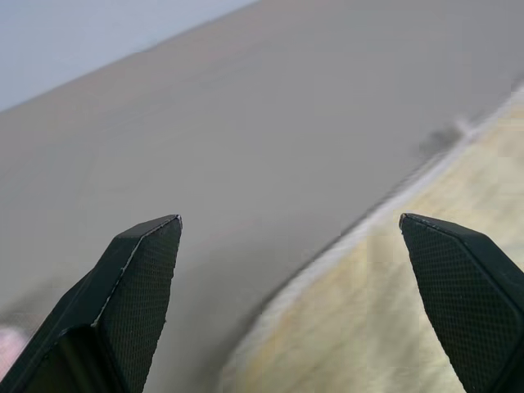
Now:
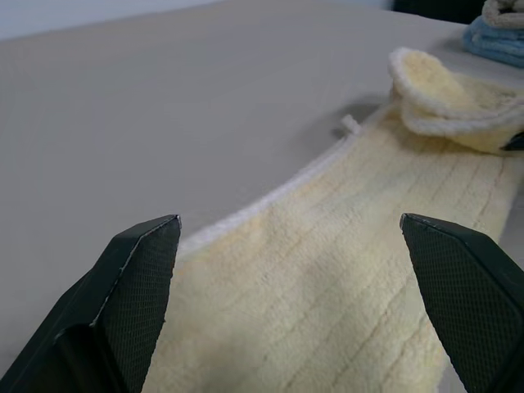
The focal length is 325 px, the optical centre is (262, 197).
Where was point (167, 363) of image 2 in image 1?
[400, 310]
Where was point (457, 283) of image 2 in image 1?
on the gripper
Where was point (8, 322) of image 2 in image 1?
[253, 281]
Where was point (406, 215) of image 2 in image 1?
on the gripper
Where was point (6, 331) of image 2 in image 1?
[254, 287]
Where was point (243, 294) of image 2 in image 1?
hidden
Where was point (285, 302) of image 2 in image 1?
hidden
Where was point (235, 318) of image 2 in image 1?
hidden
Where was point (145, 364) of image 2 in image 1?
on the gripper
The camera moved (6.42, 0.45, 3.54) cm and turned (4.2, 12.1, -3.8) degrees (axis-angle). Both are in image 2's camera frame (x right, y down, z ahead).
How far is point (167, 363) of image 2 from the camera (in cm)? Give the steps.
Same point in image 1: (400, 310)
Lens distortion: small
With the camera's turn undone = (400, 310) rotated by (-4.2, -12.1, 3.8) degrees = (319, 336)
Disparity in x = 319 - 167 = 152 px
Pixels from centre = 319 - 262 = 57 px
Depth = (focal length * move right - pixels from centre * move ahead) / disparity = (325 * 6.42 - 57 * 3.54) / 152 = (2086.5 - 201.78) / 152 = 1884.72 / 152 = 12.4 cm
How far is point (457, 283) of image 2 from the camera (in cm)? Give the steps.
Same point in image 1: it moves with the camera, so can't triangulate
Depth: about 7.5 cm
